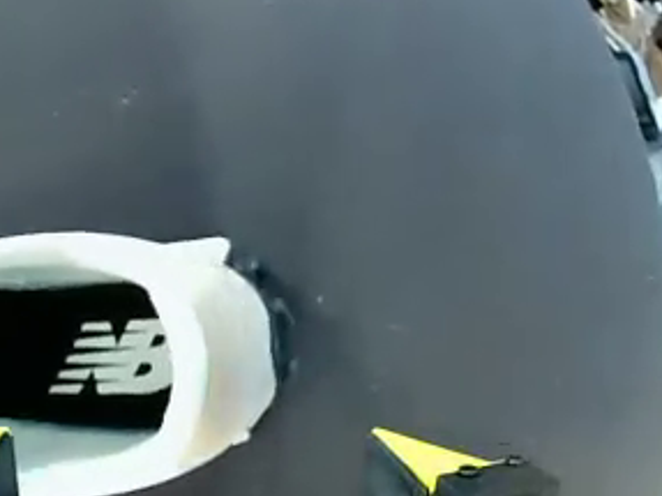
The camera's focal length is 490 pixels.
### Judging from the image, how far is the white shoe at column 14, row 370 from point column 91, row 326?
about 0.039 metres

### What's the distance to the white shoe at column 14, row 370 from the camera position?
about 0.162 metres

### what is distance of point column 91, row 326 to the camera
about 0.172 metres

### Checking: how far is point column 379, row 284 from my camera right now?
about 0.242 metres

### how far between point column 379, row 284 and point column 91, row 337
about 0.138 metres

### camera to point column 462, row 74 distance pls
about 0.273 metres

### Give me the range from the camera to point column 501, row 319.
about 0.255 metres

